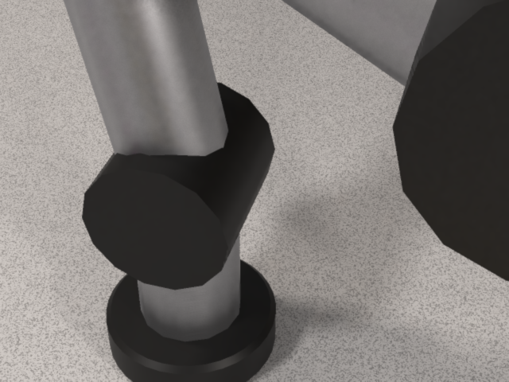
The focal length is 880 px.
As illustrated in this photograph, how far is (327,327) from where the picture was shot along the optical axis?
0.68 m

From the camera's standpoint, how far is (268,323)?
63.8cm

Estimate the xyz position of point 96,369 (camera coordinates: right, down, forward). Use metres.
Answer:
(-0.116, 0.132, 0.648)

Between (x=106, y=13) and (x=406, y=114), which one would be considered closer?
(x=406, y=114)

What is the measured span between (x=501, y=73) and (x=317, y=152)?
25.23 inches

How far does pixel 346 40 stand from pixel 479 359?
41.9 cm

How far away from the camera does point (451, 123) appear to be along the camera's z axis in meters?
0.23

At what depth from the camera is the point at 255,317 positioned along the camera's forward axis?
641 mm

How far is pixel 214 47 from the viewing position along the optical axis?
1015mm

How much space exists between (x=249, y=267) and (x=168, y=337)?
0.303 feet

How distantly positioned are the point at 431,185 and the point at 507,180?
0.067 ft

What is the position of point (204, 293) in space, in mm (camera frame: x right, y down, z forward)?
(-34, 69, 596)

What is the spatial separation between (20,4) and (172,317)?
63.0 centimetres

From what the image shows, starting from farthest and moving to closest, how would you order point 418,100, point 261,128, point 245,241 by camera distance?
point 245,241 → point 261,128 → point 418,100

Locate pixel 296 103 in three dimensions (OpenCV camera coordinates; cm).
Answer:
(4.4, -9.2, 92.3)

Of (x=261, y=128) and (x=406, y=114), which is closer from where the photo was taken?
(x=406, y=114)

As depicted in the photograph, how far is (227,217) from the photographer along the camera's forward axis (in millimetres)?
528

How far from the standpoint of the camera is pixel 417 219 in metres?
0.78

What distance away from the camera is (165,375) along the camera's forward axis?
0.61 meters

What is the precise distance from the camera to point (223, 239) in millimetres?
527

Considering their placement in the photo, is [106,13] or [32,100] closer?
[106,13]

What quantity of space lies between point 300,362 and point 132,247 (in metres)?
0.17

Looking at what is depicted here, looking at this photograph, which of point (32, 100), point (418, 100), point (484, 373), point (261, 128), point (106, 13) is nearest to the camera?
point (418, 100)
